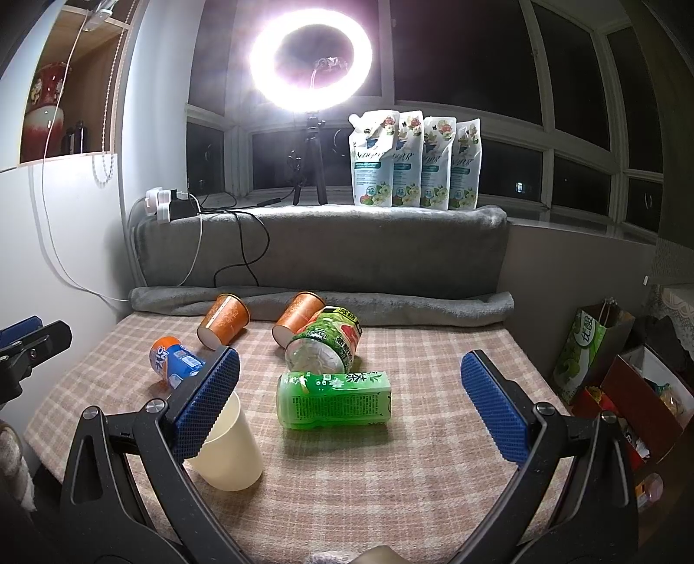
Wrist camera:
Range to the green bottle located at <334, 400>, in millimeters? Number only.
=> 241
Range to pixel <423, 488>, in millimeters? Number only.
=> 178
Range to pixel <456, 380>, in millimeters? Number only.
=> 322
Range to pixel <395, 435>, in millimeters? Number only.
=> 245
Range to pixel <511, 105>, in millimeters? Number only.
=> 944
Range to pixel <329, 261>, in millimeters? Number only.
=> 479
